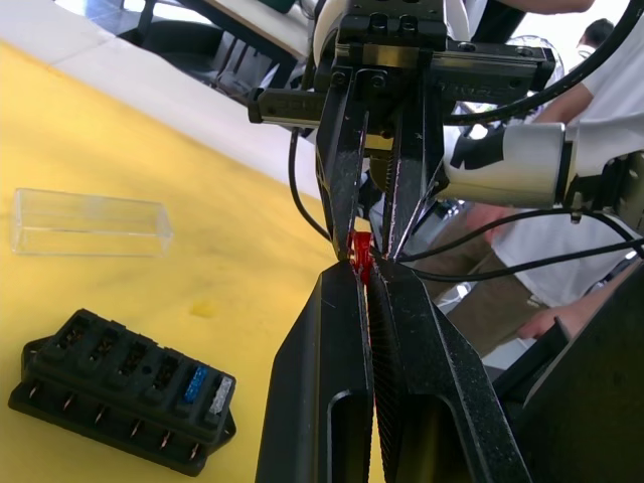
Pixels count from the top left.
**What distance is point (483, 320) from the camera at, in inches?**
37.6 inches

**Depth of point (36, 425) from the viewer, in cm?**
16.8 centimetres

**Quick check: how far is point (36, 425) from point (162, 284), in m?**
0.112 metres

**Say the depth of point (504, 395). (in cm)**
57.6 centimetres

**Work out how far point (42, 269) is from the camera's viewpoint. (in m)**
0.224 metres

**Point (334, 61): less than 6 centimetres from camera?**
no

